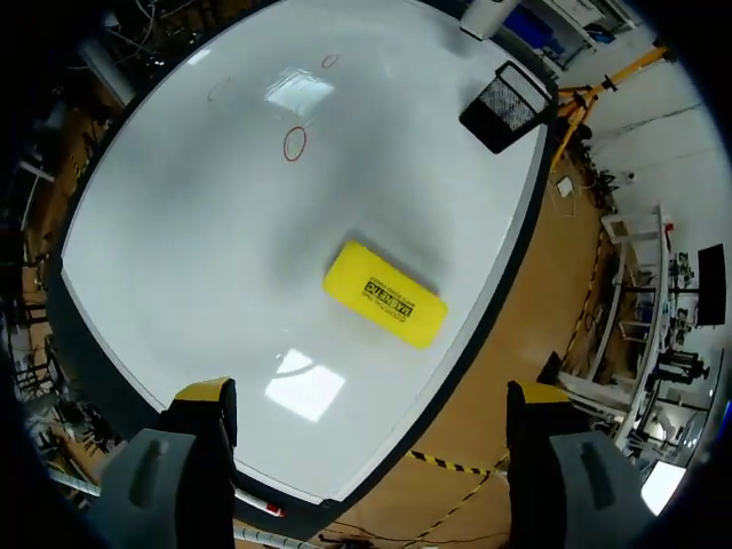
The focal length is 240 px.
Tell me the distance from the viewpoint to point (553, 335).
[A] 126.0 centimetres
[B] 185.6 centimetres
[C] 85.5 centimetres
[D] 273.4 centimetres
[A] 126.0 centimetres
Where along the depth axis is point (276, 118), counting from the camera?
[A] 10.1 centimetres
[B] 20.7 centimetres
[B] 20.7 centimetres
What distance is point (355, 270) from the camera at?
[A] 19.7 centimetres
[B] 41.3 centimetres
[C] 9.4 centimetres
[D] 86.7 centimetres
[A] 19.7 centimetres
